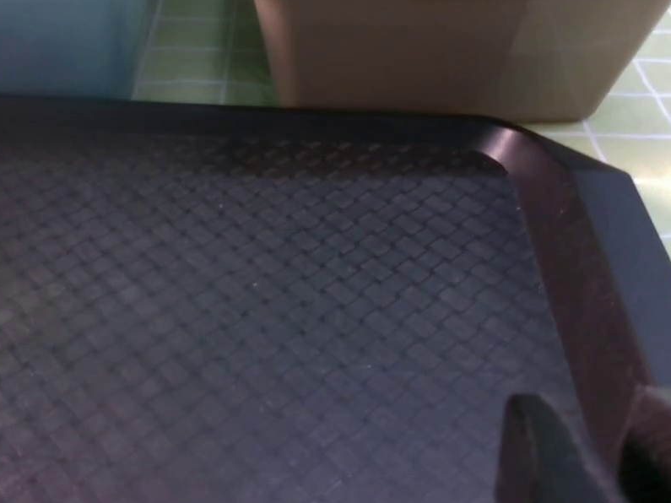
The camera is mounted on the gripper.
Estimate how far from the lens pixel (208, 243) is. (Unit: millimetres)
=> Estimated at 328 millimetres.
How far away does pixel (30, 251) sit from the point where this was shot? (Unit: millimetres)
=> The depth is 319 millimetres.
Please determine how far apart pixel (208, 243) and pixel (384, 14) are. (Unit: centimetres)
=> I get 12.8 centimetres.
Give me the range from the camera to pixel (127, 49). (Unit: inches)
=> It's 15.0 inches away.
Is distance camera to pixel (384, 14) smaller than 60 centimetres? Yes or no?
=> Yes
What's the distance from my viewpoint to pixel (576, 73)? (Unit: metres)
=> About 0.383 metres.
